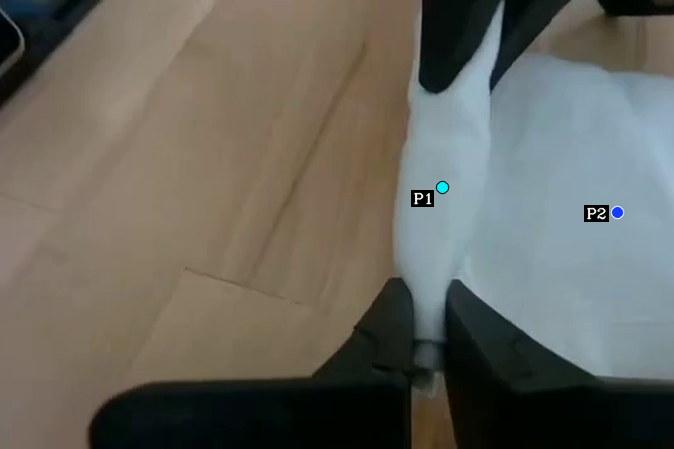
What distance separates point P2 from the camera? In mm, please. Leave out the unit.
136
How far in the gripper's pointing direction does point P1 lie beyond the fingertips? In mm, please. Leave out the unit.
19
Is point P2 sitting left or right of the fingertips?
right
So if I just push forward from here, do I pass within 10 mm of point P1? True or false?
False.
